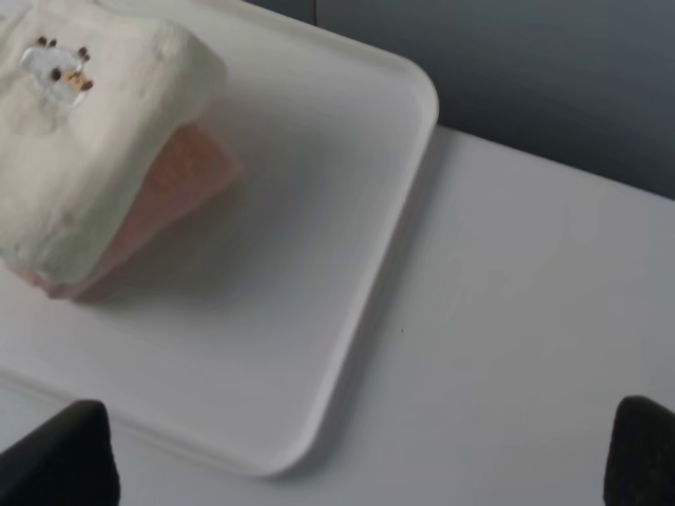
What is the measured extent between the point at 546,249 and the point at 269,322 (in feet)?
0.55

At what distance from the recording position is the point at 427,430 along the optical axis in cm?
36.1

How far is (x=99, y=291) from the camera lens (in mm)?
370

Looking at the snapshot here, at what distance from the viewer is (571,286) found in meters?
0.38

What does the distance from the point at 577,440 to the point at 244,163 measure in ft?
0.82

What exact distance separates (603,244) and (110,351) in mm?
293

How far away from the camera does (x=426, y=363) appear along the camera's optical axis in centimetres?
36.7

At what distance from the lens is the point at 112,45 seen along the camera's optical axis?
33.3 cm

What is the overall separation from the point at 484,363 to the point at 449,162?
0.12 m

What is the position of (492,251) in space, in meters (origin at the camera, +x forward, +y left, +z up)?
(0.379, -0.090, 0.002)

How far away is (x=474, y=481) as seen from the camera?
14.06 inches

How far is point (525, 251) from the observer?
38.0 cm

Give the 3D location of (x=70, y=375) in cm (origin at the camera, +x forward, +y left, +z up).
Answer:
(36.0, 15.0, -6.7)

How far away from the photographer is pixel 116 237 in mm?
363

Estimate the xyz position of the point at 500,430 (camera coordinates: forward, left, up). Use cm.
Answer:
(36.2, -9.0, -9.9)

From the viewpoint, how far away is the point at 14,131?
0.34 meters

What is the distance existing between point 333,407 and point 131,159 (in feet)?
0.56

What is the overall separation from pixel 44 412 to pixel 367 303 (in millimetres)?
188
